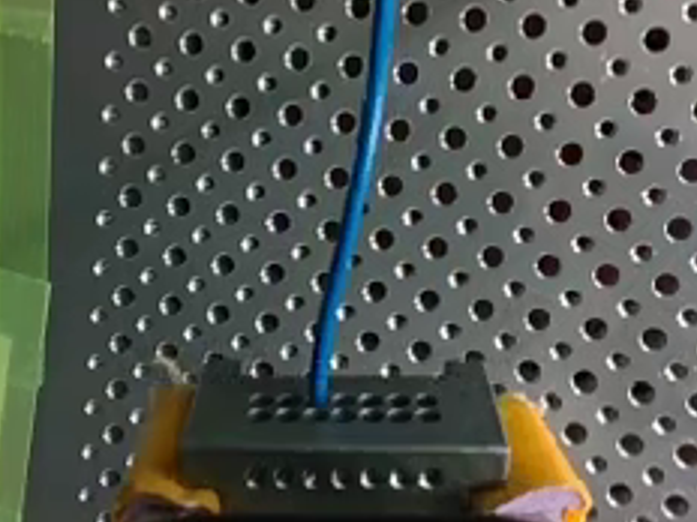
Compare point (x=55, y=235) with point (x=620, y=7): which one is closer to the camera? Answer: Going with point (x=620, y=7).
I'd like the distance from the camera to point (x=13, y=271). Answer: I'd say 14.4 inches.
How far away from the viewer does point (x=19, y=358) sit? Answer: That's 14.7 inches.
Estimate depth: point (x=473, y=40). Answer: Somewhere near 12.4 inches.
Report the depth value at point (x=392, y=277). Answer: About 13.2 inches from the camera.
what is distance of point (x=67, y=220) to the camera Answer: It's roughly 14.0 inches from the lens.
What distance is there between point (x=55, y=235) and point (x=13, y=271)? Answer: 1.0 inches or so.
